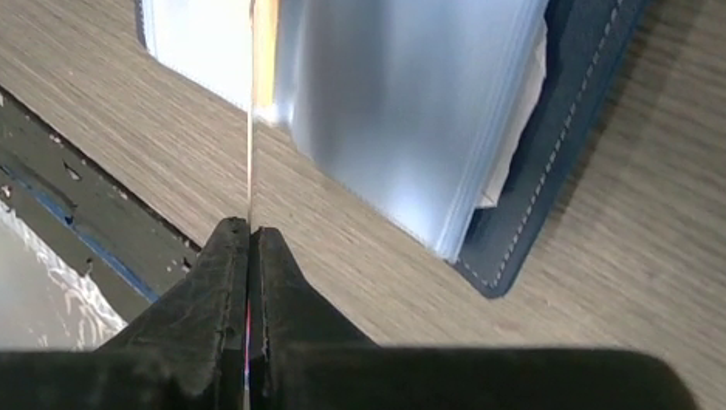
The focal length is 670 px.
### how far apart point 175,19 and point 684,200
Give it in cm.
14.9 centimetres

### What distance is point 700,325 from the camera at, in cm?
16.5 centimetres

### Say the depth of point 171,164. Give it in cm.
27.5 centimetres

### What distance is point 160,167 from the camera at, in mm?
281 millimetres

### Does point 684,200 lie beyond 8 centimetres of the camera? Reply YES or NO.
YES

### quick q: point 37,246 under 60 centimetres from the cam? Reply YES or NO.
YES

